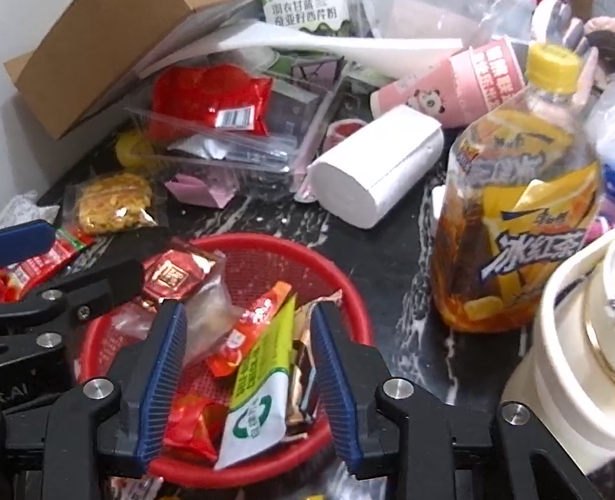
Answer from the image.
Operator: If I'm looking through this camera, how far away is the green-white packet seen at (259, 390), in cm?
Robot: About 21.3 cm.
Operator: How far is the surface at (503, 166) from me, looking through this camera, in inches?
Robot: About 7.6 in.
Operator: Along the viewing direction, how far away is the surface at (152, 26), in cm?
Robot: About 28.7 cm.
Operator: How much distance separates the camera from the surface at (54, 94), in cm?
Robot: About 33.6 cm.
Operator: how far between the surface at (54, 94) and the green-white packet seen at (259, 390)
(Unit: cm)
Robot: About 35.6 cm.
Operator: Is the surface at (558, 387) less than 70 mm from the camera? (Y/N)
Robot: N.
